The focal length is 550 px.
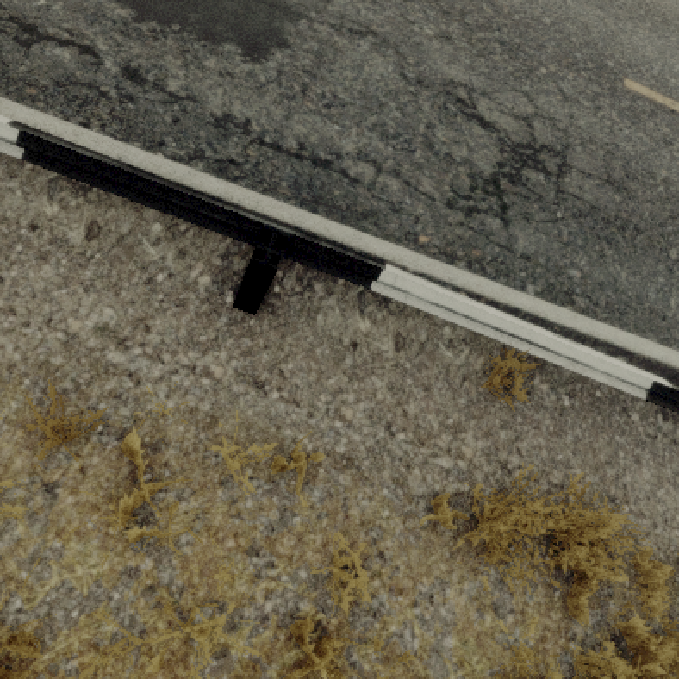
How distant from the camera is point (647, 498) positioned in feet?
15.3

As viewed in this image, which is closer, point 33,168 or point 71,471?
point 71,471

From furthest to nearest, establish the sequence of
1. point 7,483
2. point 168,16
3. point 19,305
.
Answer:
point 168,16 → point 19,305 → point 7,483

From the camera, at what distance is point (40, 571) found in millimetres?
3283

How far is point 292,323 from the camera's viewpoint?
4289 millimetres

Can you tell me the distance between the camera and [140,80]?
446cm

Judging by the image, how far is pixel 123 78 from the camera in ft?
14.5

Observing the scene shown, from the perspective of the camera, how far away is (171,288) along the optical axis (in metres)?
4.10

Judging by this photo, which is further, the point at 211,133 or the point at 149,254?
the point at 211,133

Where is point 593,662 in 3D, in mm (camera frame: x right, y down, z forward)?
(1712, 2141, 3863)

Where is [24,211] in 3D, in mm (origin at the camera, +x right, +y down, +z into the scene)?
(-2265, -945, 3976)

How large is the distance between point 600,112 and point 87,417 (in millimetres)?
6138

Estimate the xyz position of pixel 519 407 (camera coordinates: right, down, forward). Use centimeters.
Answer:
(151, 55, 462)

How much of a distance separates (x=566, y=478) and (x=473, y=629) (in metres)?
1.40

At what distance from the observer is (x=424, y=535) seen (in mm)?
4001

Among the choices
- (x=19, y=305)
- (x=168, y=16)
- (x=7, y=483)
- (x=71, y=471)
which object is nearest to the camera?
(x=7, y=483)

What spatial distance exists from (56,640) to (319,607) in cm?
148

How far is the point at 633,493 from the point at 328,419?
8.76 feet

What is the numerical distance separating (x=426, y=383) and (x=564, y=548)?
159cm

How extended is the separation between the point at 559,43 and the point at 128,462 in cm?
660

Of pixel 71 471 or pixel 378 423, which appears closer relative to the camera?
pixel 71 471

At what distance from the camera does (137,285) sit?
13.2 feet

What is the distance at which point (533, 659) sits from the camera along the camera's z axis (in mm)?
3823
